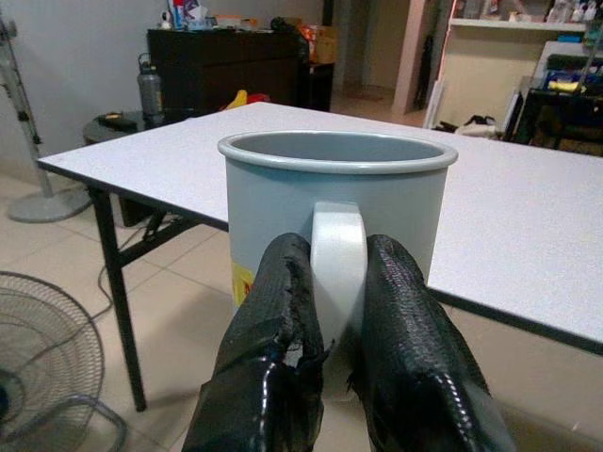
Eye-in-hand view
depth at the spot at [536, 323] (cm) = 35.2
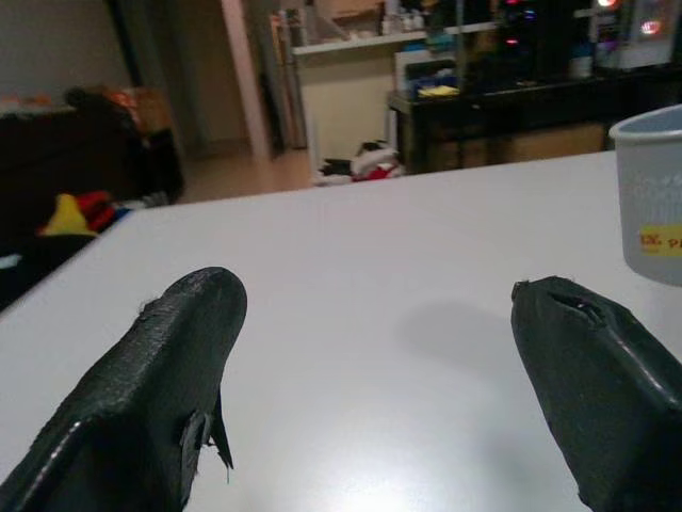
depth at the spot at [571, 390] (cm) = 7.8
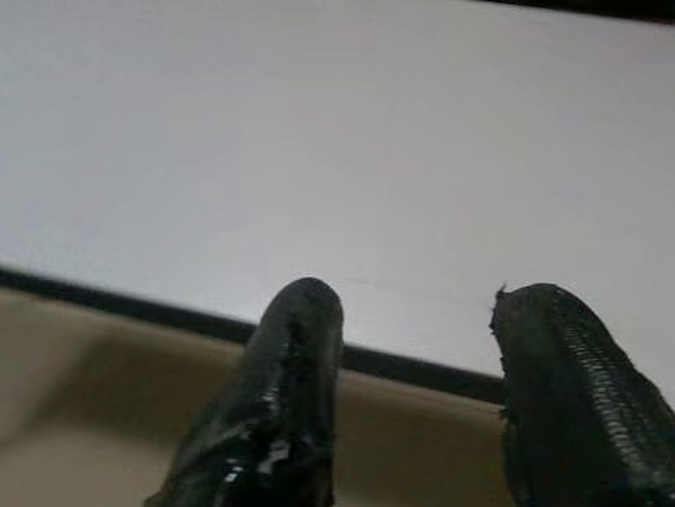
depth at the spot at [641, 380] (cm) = 6.5
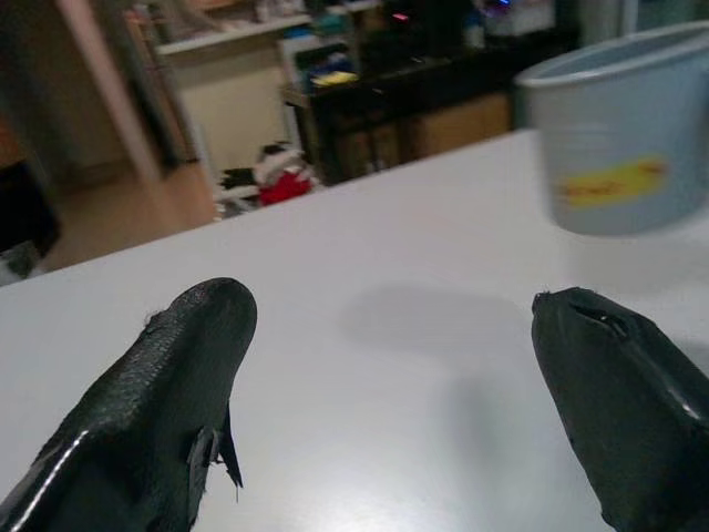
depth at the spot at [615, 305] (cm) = 8.2
